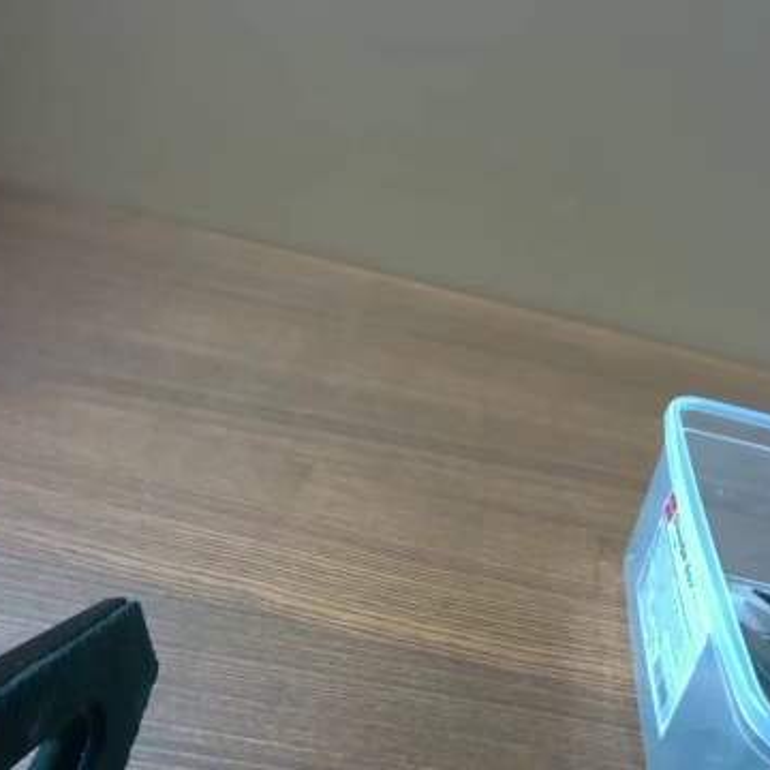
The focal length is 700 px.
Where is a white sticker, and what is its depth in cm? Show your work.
Pixel: (676, 578)
Opposite edges: (673, 497), (673, 713)
Span in pixels = 713 - 497 = 216 px
True span ~ 7.9 cm
Distance = focal length * true span / span in pixels = 700 * 7.9 / 216 = 25.6 cm
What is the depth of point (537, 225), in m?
0.59
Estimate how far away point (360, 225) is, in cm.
60.2
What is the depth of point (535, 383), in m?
0.51
